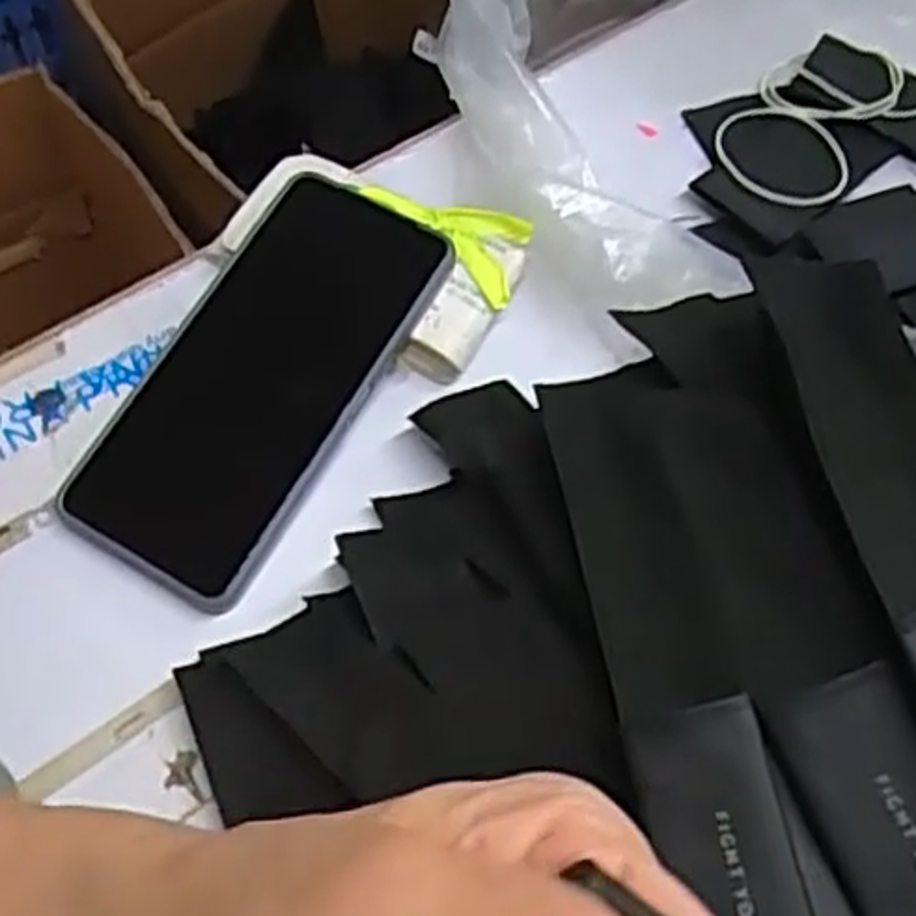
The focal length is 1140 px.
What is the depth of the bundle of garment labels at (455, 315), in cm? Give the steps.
Edge pixels: (507, 246), (423, 376)
Actual size: about 6.3 cm
Size in pixels = sqrt((507 - 423)^2 + (376 - 246)^2) = 155 px
Distance from the camera = focal length * actual size / size in pixels = 1140 * 6.3 / 155 = 46.3 cm
